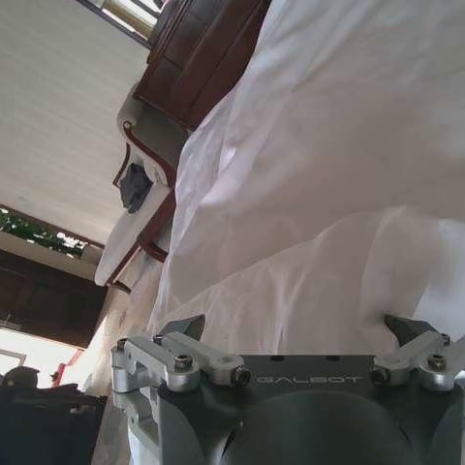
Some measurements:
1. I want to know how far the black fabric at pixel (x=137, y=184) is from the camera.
331.7 centimetres, roughly.
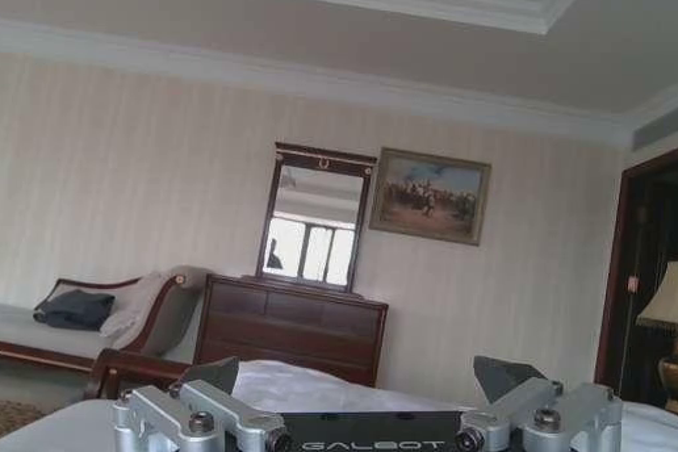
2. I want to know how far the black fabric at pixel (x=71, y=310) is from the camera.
318.7 centimetres, roughly.
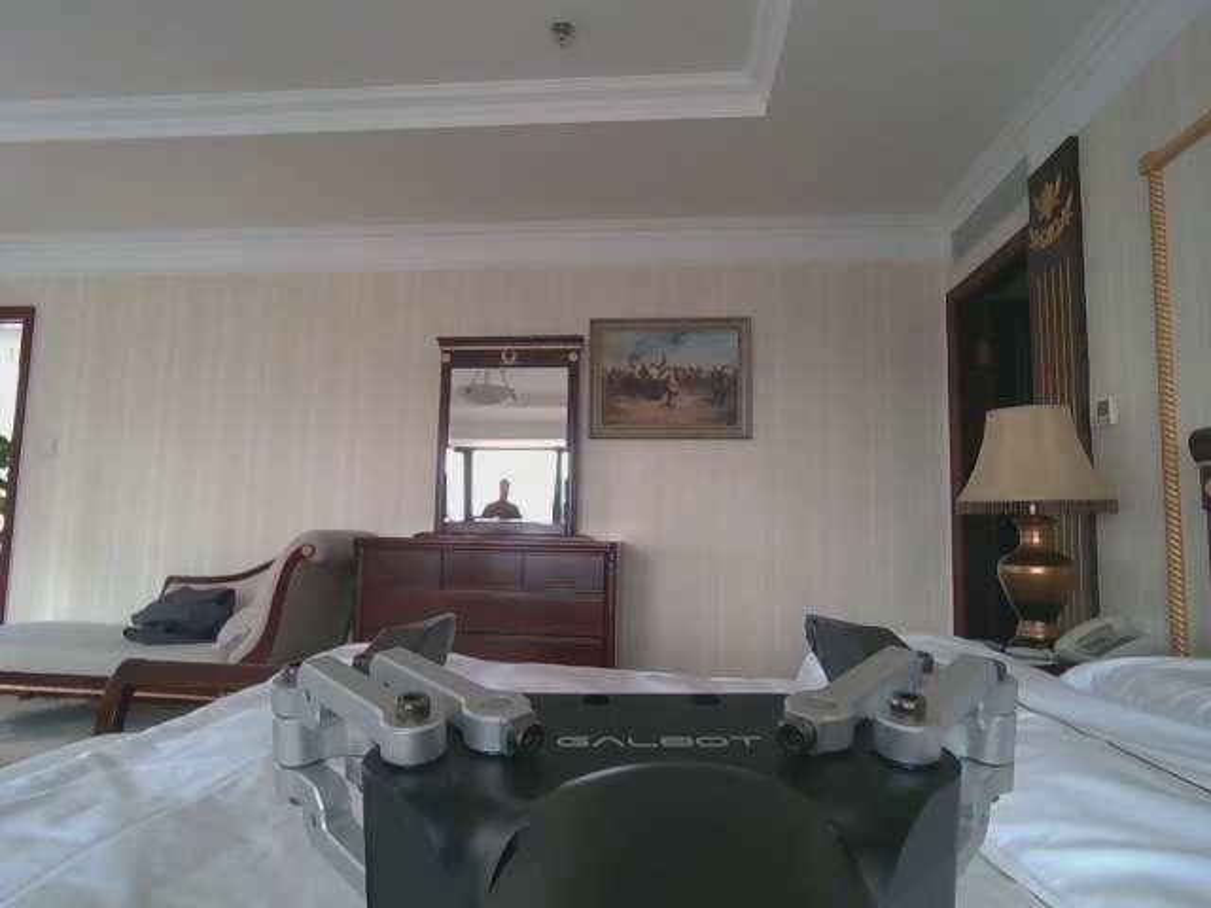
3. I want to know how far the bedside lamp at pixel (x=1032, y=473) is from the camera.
215.3 centimetres, roughly.
